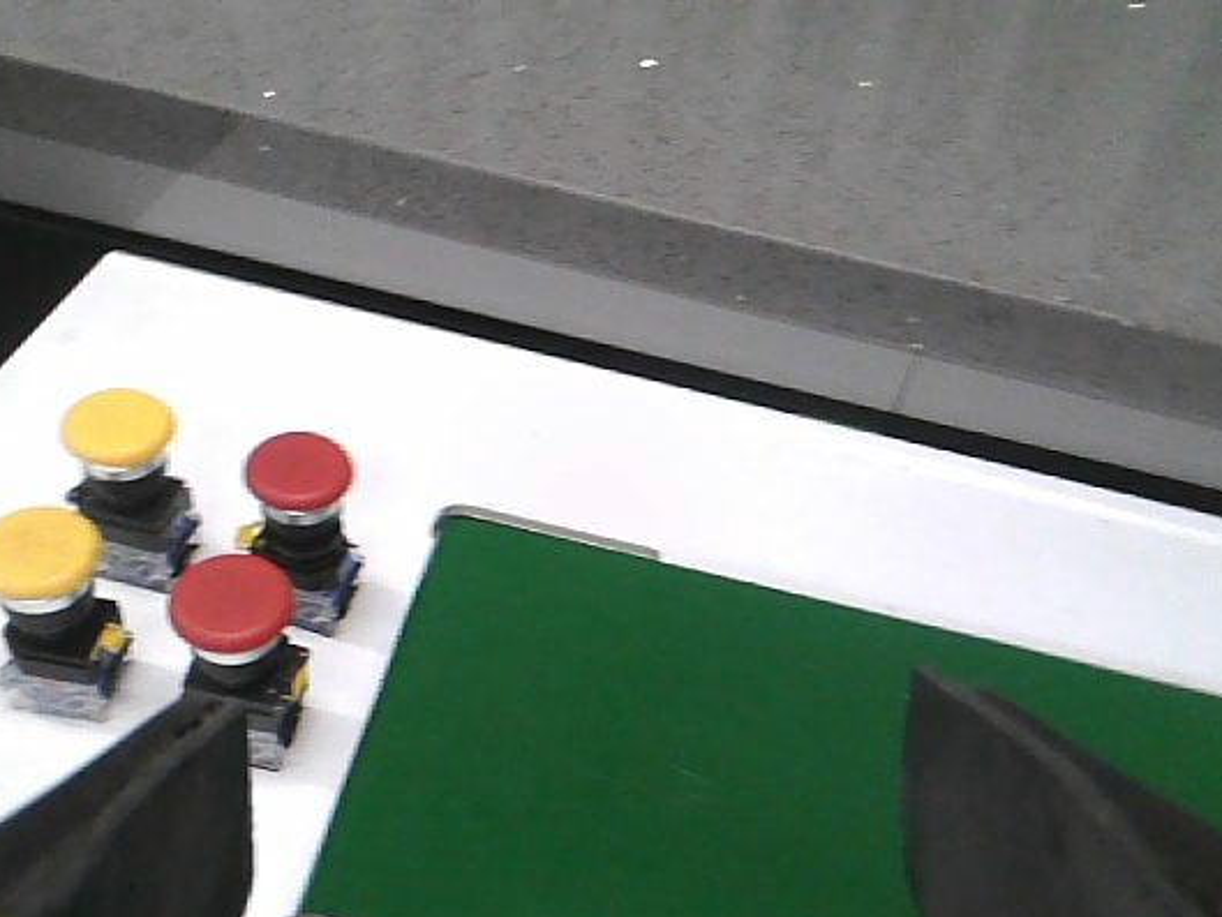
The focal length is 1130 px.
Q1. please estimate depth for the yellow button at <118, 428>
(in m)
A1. 0.398 metres

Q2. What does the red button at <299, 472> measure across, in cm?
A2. 3.6 centimetres

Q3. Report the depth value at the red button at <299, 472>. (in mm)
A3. 395 millimetres

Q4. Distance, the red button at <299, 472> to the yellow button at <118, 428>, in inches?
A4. 2.6 inches

